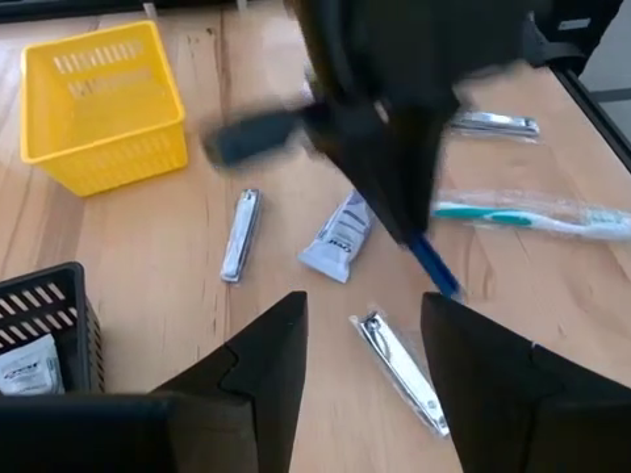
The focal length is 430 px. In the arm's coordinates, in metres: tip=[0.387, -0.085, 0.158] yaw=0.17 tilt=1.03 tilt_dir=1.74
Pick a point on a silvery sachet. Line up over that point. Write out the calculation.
Silvery sachet: at (401, 376)
Spot straight below the gripper: (351, 458)
Error right in the image ≈ 0.032 m
Error up in the image ≈ 0.042 m
Image right, in the arm's axes = (cos(yaw), sin(yaw)) = (cos(0.17), sin(0.17)) = (0.986, 0.169)
Image up, in the arm's axes = (-sin(yaw), cos(yaw)) = (-0.169, 0.986)
Move = error right × image right + error up × image up = 0.032 × (0.986, 0.169) + 0.042 × (-0.169, 0.986) = (0.024, 0.047) m
New position = tip + move = (0.387, -0.085) + (0.024, 0.047) = (0.411, -0.038) m
Length of the move = √(0.024² + 0.047²) = 0.053 m
Lined up before moving (within 0.02 m)? 0.053 ≥ 0.02, so no
